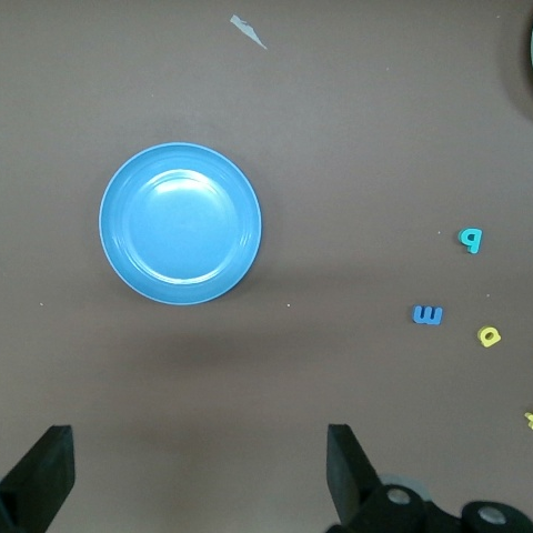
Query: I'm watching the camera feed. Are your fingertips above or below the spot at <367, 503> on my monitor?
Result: above
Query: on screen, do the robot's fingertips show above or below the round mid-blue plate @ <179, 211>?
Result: below
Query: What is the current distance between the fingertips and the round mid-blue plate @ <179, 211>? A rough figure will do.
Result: 40 cm
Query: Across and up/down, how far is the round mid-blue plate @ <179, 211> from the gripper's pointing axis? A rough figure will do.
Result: left 5 cm, up 10 cm
